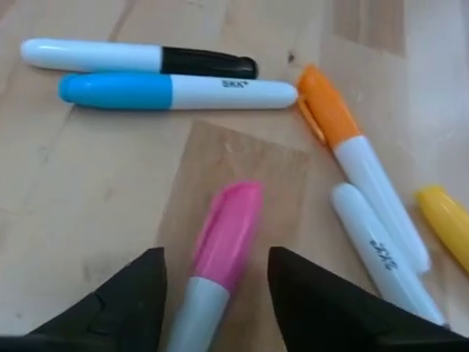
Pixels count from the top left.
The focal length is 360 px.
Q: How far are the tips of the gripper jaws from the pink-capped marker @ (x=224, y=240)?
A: 1.0 cm away.
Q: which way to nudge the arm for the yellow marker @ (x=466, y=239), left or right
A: Right for the yellow marker @ (x=466, y=239).
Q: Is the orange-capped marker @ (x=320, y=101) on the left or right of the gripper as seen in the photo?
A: The orange-capped marker @ (x=320, y=101)? right.
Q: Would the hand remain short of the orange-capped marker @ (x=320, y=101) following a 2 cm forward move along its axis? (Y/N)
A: Y
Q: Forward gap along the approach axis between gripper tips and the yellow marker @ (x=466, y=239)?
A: Still 0.8 cm.
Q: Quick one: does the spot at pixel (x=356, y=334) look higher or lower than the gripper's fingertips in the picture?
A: The spot at pixel (x=356, y=334) is lower in the picture.
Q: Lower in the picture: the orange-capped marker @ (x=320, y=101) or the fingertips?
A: The fingertips are lower in the picture.
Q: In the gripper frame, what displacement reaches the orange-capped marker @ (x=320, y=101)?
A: You'd move 4.0 cm right, 4.5 cm up and 4.3 cm forward.
